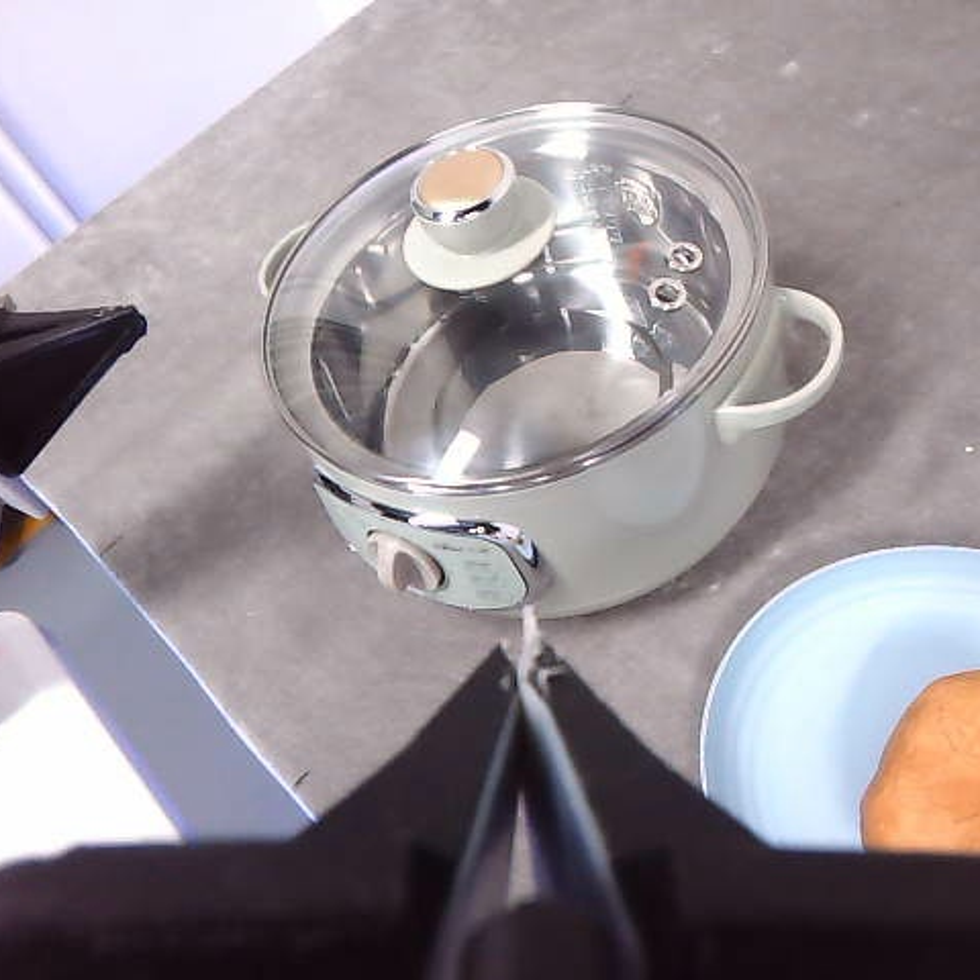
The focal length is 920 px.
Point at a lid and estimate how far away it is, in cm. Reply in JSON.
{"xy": [597, 315], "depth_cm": 52.5}
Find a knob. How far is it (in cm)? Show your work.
Location: (401, 562)
Edges: (371, 559), (440, 563)
Apparent size = √((440 − 371)² + (563 − 559)²) = 69 px
Actual size ≈ 3.2 cm
Distance = focal length × actual size ÷ apparent size = 920 × 3.2 ÷ 69 = 42.7 cm
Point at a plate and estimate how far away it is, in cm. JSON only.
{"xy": [815, 684], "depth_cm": 41.8}
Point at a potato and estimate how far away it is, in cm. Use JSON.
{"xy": [954, 785], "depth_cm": 33.5}
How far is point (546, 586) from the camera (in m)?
0.410
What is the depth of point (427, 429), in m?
0.505
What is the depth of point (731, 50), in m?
0.699
